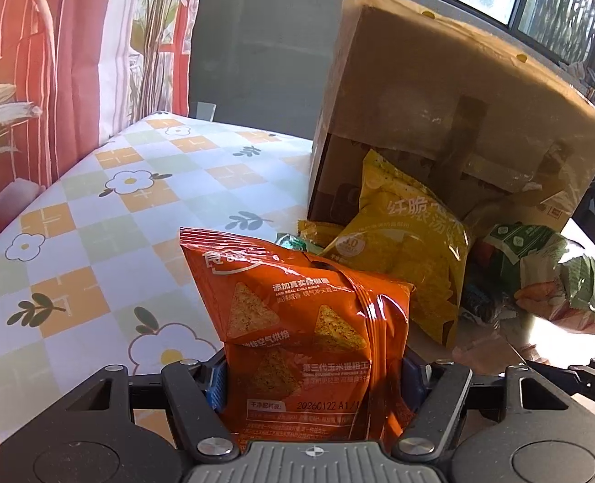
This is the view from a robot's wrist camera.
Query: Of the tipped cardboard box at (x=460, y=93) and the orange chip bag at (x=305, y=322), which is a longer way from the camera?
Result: The tipped cardboard box.
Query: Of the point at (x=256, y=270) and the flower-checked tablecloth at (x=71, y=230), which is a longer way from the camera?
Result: The flower-checked tablecloth at (x=71, y=230).
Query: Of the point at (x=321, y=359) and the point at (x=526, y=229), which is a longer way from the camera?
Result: The point at (x=526, y=229).
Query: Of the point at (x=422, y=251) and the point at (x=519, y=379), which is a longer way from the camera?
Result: The point at (x=422, y=251).
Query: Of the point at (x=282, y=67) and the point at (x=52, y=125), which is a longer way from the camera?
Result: The point at (x=282, y=67).
